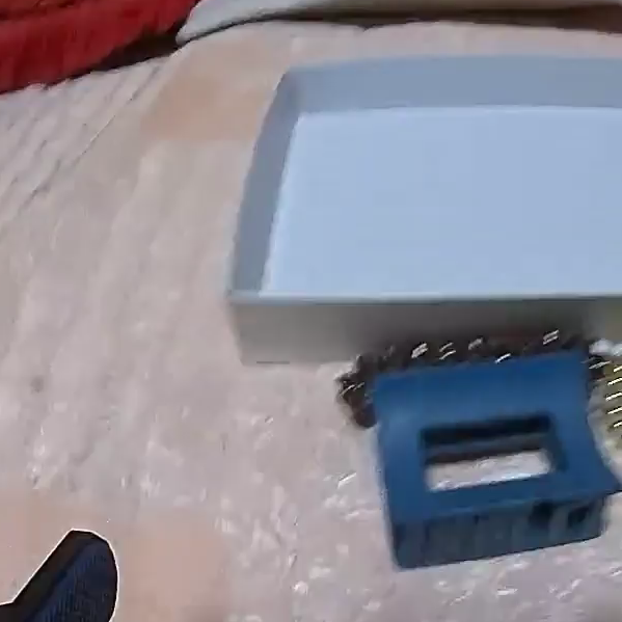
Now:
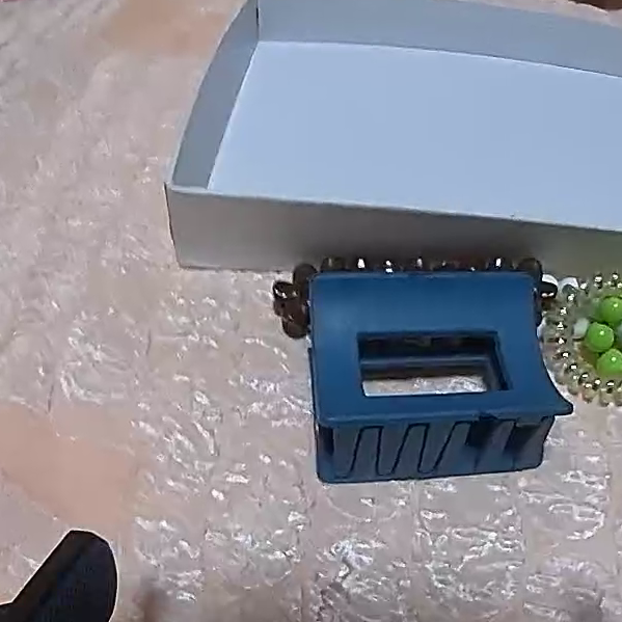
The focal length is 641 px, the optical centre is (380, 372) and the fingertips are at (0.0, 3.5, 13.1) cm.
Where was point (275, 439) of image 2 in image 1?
[351, 531]
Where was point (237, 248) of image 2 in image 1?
[299, 343]
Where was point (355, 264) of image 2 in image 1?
[414, 351]
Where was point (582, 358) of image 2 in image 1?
out of view
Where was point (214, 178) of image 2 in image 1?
[269, 276]
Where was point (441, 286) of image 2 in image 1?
[497, 373]
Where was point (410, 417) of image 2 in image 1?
[476, 509]
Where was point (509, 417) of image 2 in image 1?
[568, 500]
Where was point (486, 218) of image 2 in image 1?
[536, 299]
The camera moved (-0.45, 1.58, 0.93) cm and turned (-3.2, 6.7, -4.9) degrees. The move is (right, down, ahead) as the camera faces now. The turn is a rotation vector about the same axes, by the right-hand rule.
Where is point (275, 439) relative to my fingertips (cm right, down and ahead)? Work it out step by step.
In image 1: (351, 531)
Lens distortion: small
Without the rotation = (351, 531) rotated by (3.2, -6.7, 4.9) degrees = (264, 489)
Parallax in y = 489 - 439 = 50 px
Pixels from centre = 489 - 372 = 117 px
Depth = (focal length * move down - pixels from centre * move ahead) / parallax = (641 * 1.58 - 117 * 0.93) / 50 = (1012.78 - 108.81) / 50 = 903.97 / 50 = 18.1 cm
Right of the camera = (x - centre x) * depth / focal length = (275 - 380) * 18.1 / 641 = -3.0 cm
Down from the camera = (y - centre y) * depth / focal length = (439 - 372) * 18.1 / 641 = 1.9 cm
From the fingertips = (right, down, depth) - fingertips = (-3.0, 1.9, 18.1) - (0.0, 3.5, 13.1) = (-3.0, -1.6, 5.0) cm
Between the fingers? no
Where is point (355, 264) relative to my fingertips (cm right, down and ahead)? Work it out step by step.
In image 1: (414, 351)
Lens distortion: small
Without the rotation = (414, 351) rotated by (3.2, -6.7, 4.9) degrees = (342, 315)
Parallax in y = 315 - 264 = 51 px
Pixels from centre = 315 - 372 = -57 px
Depth = (focal length * move down - pixels from centre * move ahead) / parallax = (641 * 1.58 - (-57) * 0.93) / 51 = (1012.78 - (-53.01)) / 51 = 1065.79 / 51 = 20.9 cm
Right of the camera = (x - centre x) * depth / focal length = (355 - 380) * 20.9 / 641 = -0.8 cm
Down from the camera = (y - centre y) * depth / focal length = (264 - 372) * 20.9 / 641 = -3.5 cm
From the fingertips = (right, down, depth) - fingertips = (-0.8, -3.5, 20.9) - (0.0, 3.5, 13.1) = (-0.8, -7.0, 7.8) cm
Between the fingers? no
